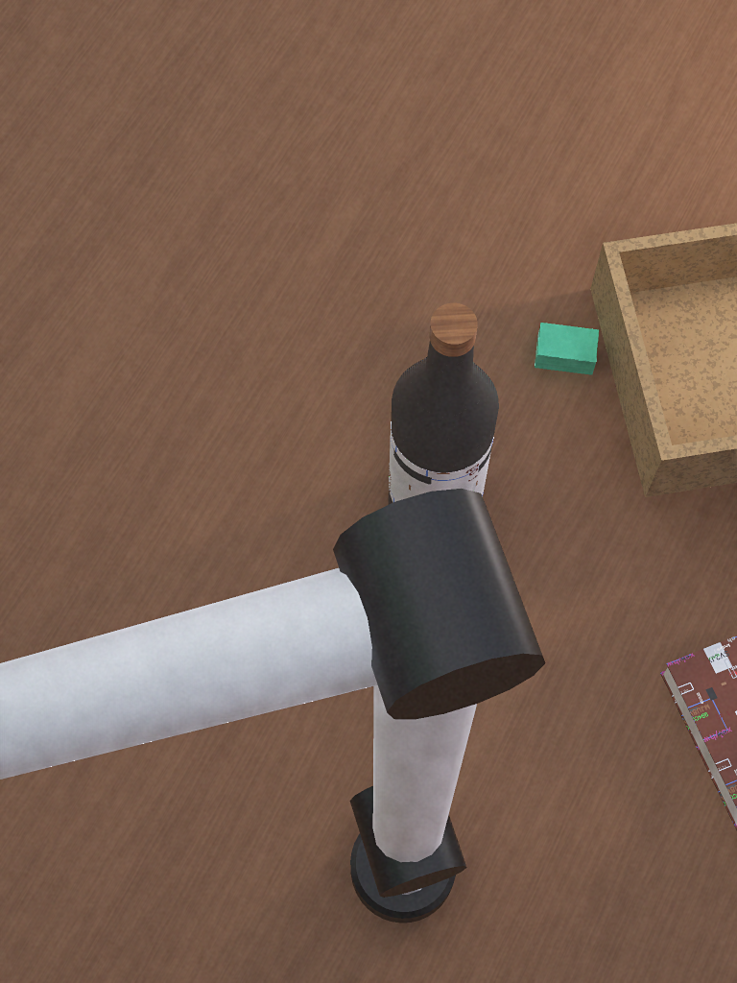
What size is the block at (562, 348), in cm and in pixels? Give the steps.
True size: about 5.1 cm
Endpoints: (536, 345), (596, 352)
Size in the image = sqrt((596 - 536)^2 + (352 - 345)^2) = 60 px
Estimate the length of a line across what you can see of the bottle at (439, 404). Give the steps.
True size: about 7.5 cm
Endpoints: (391, 402), (498, 407)
Size in the image = sqrt((498 - 391)^2 + (407 - 402)^2) = 107 px
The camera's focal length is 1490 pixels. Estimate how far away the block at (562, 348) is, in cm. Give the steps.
Distance = focal length * true size / size in the image = 1490 * 5.1 / 60 = 126.6 cm
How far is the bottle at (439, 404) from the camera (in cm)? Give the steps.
Distance = focal length * true size / size in the image = 1490 * 7.5 / 107 = 104.4 cm
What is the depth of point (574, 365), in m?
1.262
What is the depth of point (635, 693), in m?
1.166
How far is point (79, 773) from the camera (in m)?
1.141
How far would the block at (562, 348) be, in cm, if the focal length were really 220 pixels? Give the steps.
Distance = focal length * true size / size in the image = 220 * 5.1 / 60 = 18.7 cm
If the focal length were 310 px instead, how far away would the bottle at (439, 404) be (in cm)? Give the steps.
Distance = focal length * true size / size in the image = 310 * 7.5 / 107 = 21.7 cm
